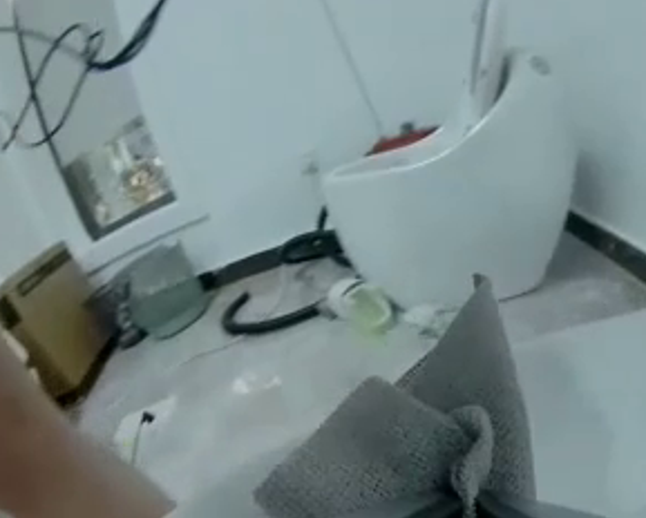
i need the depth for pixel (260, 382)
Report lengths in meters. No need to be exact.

About 0.92 meters.

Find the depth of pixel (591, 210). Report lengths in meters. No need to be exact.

About 0.83 meters.

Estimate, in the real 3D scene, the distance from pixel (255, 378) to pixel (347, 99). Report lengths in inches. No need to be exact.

About 43 inches.

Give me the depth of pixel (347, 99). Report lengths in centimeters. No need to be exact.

About 139 centimeters.

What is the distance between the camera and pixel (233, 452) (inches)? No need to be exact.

About 29 inches.

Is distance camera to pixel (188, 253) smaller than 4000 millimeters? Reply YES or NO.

YES.

